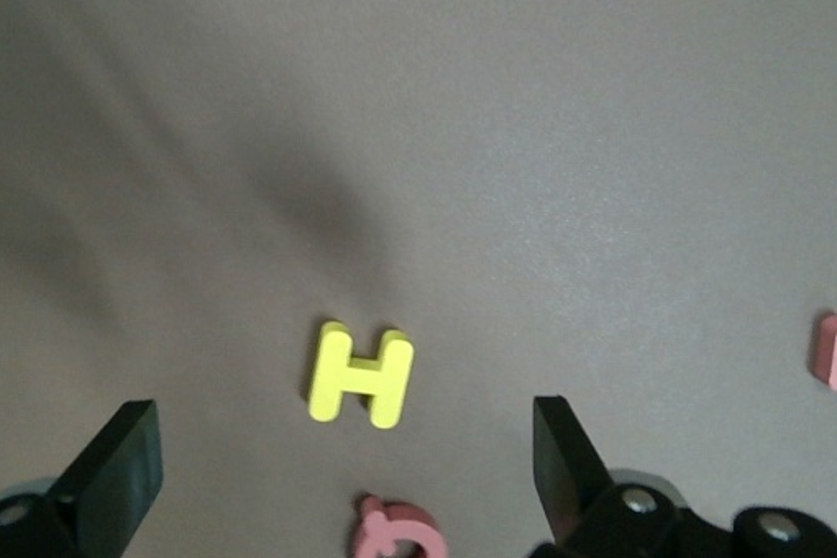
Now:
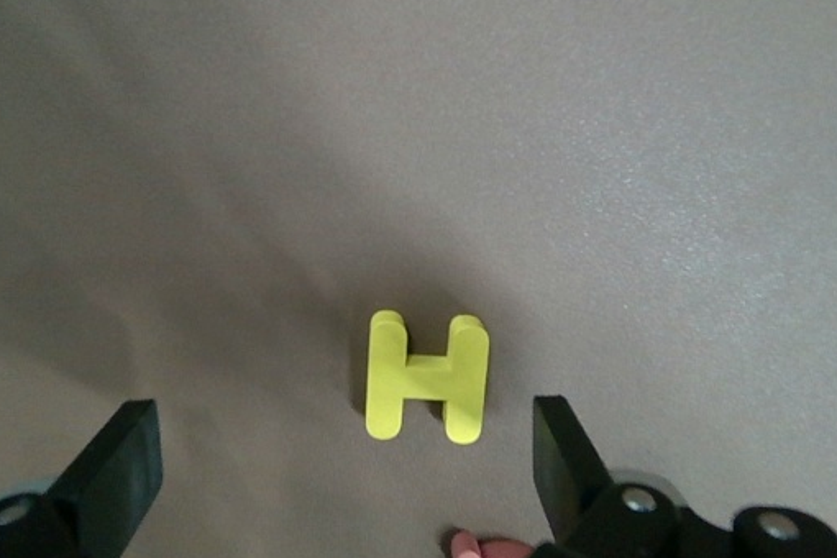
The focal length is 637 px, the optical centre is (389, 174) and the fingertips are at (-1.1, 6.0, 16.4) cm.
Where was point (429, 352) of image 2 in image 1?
[364, 355]
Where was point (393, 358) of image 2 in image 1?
[338, 360]
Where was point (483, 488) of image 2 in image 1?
[392, 463]
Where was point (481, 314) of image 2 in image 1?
[408, 328]
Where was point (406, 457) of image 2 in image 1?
[336, 436]
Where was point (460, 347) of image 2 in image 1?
[390, 354]
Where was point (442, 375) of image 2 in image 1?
[374, 375]
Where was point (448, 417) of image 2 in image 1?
[374, 407]
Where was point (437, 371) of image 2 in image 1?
[370, 372]
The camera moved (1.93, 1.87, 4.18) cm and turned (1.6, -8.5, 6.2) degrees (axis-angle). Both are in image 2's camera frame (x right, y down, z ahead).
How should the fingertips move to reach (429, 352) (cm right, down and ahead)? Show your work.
Match in image 1: (364, 355)
Lens distortion: small
With the camera's turn undone = (364, 355) rotated by (-1.6, 8.5, -6.2) degrees = (480, 372)
Parallax in x = 480 - 429 = 51 px
Pixels from centre = 480 - 389 = 91 px
Depth = (focal length * move right - pixels from centre * move ahead) / parallax = (637 * 1.93 - 91 * 4.18) / 51 = (1229.41 - 380.38) / 51 = 849.03 / 51 = 16.6 cm
Right of the camera = (x - centre x) * depth / focal length = (429 - 389) * 16.6 / 637 = 1.0 cm
Down from the camera = (y - centre y) * depth / focal length = (352 - 174) * 16.6 / 637 = 4.6 cm
Offset = (right, down, depth) - fingertips = (1.0, 4.6, 16.6) - (-1.1, 6.0, 16.4) = (2.1, -1.4, 0.2) cm
Between the fingers? maybe
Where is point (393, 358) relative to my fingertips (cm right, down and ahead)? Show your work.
Match in image 1: (338, 360)
Lens distortion: small
With the camera's turn undone = (338, 360) rotated by (-1.6, 8.5, -6.2) degrees = (454, 379)
Parallax in x = 454 - 393 = 61 px
Pixels from centre = 454 - 389 = 65 px
Depth = (focal length * move right - pixels from centre * move ahead) / parallax = (637 * 1.93 - 65 * 4.18) / 61 = (1229.41 - 271.7) / 61 = 957.71 / 61 = 15.7 cm
Right of the camera = (x - centre x) * depth / focal length = (393 - 389) * 15.7 / 637 = 0.1 cm
Down from the camera = (y - centre y) * depth / focal length = (358 - 174) * 15.7 / 637 = 4.5 cm
Offset = (right, down, depth) - fingertips = (0.1, 4.5, 15.7) - (-1.1, 6.0, 16.4) = (1.2, -1.5, -0.7) cm
Between the fingers? maybe
